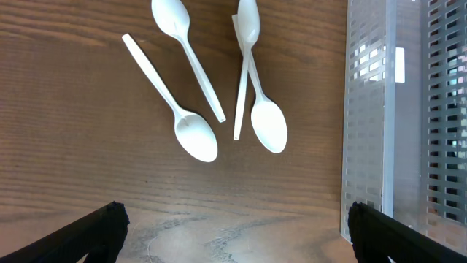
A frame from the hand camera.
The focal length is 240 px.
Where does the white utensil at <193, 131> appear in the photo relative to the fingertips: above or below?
above
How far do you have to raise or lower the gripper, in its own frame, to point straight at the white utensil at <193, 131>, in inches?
down 1.6 in
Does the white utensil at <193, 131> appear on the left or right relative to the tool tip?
left
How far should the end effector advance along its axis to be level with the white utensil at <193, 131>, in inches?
about 6.3 in
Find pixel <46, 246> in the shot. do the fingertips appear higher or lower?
higher
